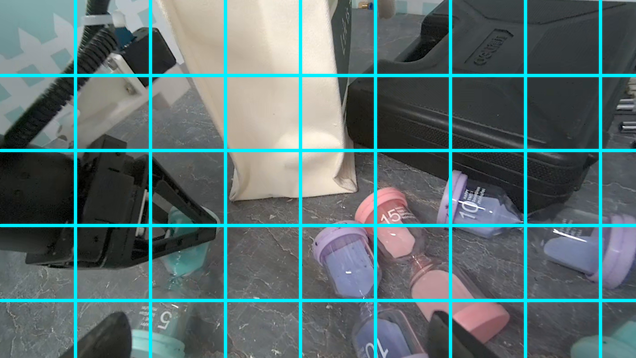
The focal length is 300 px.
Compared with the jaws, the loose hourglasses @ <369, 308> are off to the right.
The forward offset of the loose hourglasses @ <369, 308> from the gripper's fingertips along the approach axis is 7.1cm.
